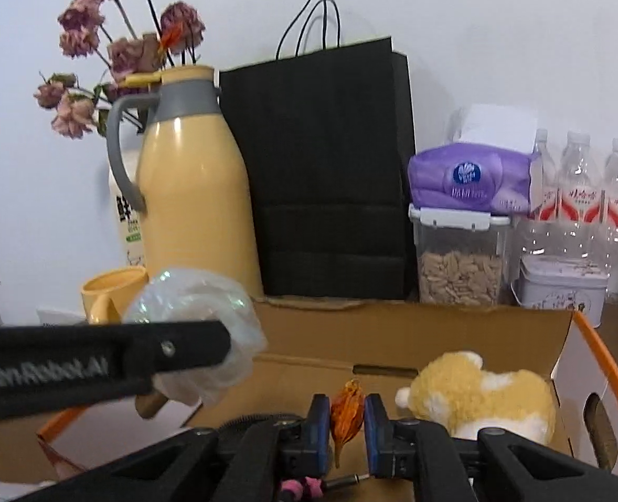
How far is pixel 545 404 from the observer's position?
0.186m

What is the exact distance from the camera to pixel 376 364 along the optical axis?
1.101ft

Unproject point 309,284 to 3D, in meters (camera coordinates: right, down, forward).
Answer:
(0.001, 0.045, 0.519)

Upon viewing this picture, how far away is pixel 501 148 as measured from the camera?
1.281 feet

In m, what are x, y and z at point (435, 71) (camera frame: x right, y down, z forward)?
(0.168, -0.259, 0.487)

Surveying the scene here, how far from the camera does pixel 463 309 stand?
0.293m

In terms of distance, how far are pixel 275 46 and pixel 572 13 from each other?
0.449 m

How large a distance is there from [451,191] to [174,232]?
0.298m

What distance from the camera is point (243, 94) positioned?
0.502 meters

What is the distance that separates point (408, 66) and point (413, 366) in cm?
41.0

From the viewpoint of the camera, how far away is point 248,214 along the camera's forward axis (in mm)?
462

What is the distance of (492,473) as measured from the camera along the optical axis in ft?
0.220

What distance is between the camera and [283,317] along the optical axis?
13.98 inches

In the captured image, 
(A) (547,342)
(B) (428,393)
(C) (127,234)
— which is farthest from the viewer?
(C) (127,234)

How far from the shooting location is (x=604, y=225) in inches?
15.65

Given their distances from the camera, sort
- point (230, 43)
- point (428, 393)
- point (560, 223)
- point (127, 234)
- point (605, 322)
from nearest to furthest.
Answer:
1. point (428, 393)
2. point (605, 322)
3. point (560, 223)
4. point (127, 234)
5. point (230, 43)

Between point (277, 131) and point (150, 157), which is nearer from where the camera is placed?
point (150, 157)

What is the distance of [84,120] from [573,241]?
70.1 cm

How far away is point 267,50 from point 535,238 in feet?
1.611

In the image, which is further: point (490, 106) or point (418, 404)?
point (490, 106)

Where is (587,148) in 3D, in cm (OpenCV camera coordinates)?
(35.6, -15.2, 40.6)

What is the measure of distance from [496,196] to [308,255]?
24.9 cm
